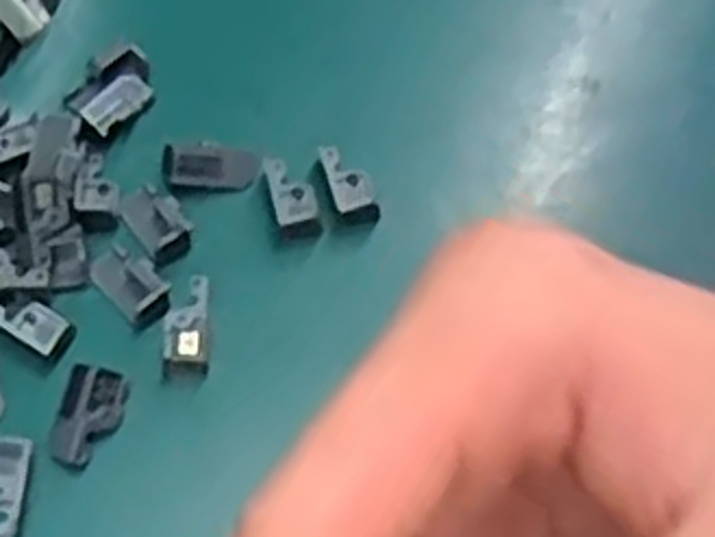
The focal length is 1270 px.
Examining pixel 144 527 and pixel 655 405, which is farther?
pixel 144 527

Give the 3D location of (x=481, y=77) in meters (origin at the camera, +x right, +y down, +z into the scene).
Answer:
(0.031, -0.049, 0.330)

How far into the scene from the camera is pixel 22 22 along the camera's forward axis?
1.045 feet

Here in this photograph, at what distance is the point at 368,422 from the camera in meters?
0.162

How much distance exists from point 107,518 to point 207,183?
86mm

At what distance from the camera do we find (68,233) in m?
0.291

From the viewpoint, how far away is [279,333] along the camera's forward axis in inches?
11.49

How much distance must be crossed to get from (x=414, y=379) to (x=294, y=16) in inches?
7.73

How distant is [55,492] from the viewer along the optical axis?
0.268 m

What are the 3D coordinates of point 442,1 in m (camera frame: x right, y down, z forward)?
(0.022, -0.071, 0.342)

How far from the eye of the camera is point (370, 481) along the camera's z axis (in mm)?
160

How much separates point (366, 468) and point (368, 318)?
13.7cm

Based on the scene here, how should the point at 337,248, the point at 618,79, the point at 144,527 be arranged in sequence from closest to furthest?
the point at 144,527 → the point at 337,248 → the point at 618,79

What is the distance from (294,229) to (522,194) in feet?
0.186

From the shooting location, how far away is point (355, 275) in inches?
11.81

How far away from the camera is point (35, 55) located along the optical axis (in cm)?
32.8

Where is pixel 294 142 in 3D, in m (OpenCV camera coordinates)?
(-0.016, -0.032, 0.318)

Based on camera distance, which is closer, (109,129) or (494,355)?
(494,355)

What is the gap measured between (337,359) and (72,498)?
0.222 ft

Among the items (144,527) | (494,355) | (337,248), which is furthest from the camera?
(337,248)

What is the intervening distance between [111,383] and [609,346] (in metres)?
0.140

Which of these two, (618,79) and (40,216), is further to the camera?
(618,79)

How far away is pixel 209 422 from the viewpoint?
281 millimetres
